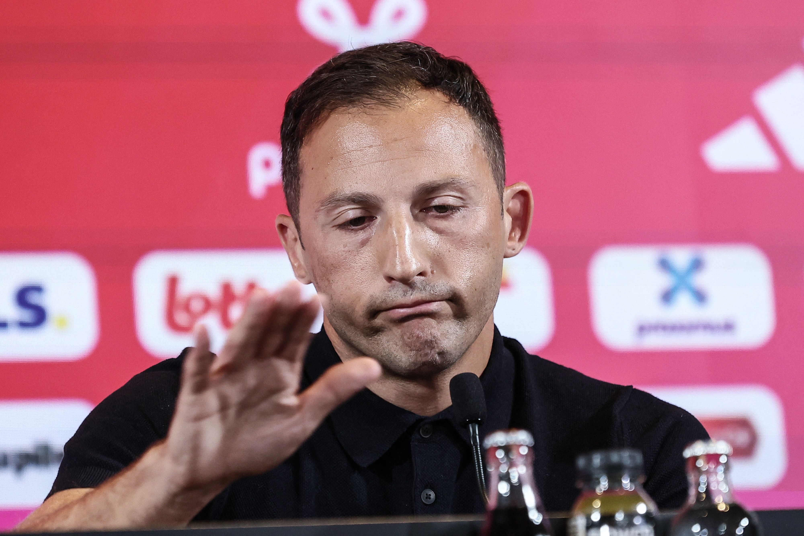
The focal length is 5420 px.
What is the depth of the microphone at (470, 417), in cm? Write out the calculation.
Edge pixels: (452, 378), (487, 502)
True size across the view: about 8.9 cm
Apparent size = sqrt((487 - 452)^2 + (502 - 378)^2) = 129 px
Depth = focal length * true size / apparent size = 5420 * 8.9 / 129 = 373.9 cm
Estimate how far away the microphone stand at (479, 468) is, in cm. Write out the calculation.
Edge pixels: (475, 423), (485, 505)
True size across the view: about 5.7 cm
Apparent size = sqrt((485 - 475)^2 + (505 - 423)^2) = 83 px
Depth = focal length * true size / apparent size = 5420 * 5.7 / 83 = 372.2 cm
